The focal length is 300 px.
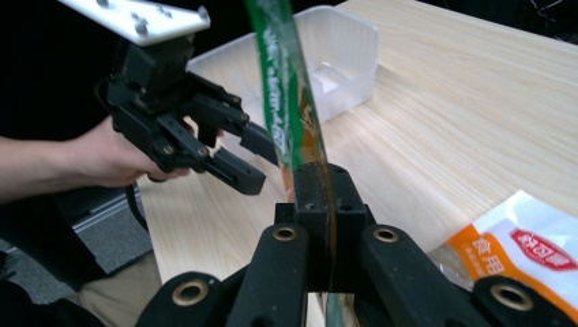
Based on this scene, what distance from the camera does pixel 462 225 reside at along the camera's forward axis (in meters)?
0.271

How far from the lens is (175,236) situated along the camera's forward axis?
0.330 metres

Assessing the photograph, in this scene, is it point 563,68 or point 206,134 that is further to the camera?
point 563,68

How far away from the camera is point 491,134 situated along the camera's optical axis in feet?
1.092

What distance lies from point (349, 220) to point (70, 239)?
0.573 meters

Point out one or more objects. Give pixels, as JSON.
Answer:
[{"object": "thin bag", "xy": [280, 87]}]

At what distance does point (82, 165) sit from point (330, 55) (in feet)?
1.238

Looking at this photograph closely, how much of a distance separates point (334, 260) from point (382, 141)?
1.004 ft

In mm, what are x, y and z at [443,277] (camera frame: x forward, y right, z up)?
(55, 29, -21)

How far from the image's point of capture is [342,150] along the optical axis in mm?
364

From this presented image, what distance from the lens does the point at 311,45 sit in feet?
1.537

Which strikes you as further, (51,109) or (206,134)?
(51,109)

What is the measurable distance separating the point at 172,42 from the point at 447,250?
26.1 centimetres

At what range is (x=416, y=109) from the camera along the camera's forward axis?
38.5 cm

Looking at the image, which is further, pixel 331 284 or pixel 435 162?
pixel 435 162

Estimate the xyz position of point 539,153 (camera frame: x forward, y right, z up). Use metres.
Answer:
(0.303, 0.258, 0.010)

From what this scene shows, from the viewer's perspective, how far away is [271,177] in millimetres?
357

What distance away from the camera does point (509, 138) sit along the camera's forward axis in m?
0.324
